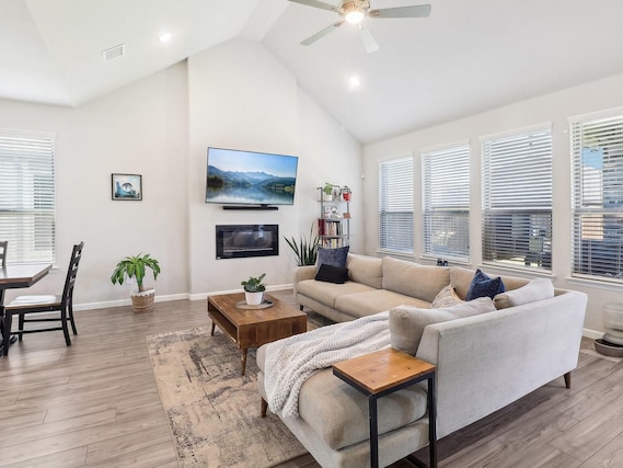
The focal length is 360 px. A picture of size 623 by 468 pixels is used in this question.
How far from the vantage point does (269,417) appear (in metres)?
2.47

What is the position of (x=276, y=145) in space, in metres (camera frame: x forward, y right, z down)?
(6.39, -0.61, -1.58)

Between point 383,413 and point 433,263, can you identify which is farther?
point 433,263

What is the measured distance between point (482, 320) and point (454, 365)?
0.31 m

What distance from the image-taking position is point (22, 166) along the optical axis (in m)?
5.01

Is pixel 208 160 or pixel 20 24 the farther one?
pixel 208 160

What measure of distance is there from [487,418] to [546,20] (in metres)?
3.63

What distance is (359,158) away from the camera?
24.4ft

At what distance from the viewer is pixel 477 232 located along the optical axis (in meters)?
5.06

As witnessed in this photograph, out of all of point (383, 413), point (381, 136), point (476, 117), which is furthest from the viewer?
point (381, 136)

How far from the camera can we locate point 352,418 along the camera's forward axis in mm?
1645

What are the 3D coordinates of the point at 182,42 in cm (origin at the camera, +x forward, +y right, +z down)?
(480, -170, -253)

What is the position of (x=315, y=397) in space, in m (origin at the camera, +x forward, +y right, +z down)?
(1.77, 0.02, 0.81)

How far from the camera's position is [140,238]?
5641mm

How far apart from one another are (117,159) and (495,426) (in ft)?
18.8

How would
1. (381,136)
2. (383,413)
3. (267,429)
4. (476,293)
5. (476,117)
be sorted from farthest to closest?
(381,136)
(476,117)
(476,293)
(267,429)
(383,413)

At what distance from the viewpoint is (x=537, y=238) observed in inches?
171

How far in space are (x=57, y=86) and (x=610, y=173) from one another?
6348 mm

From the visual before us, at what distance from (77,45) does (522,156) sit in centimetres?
516

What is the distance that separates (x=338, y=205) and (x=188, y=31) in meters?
3.90

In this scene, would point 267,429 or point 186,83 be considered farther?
point 186,83

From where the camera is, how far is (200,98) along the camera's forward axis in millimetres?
5799

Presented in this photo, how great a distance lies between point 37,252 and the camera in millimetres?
5111
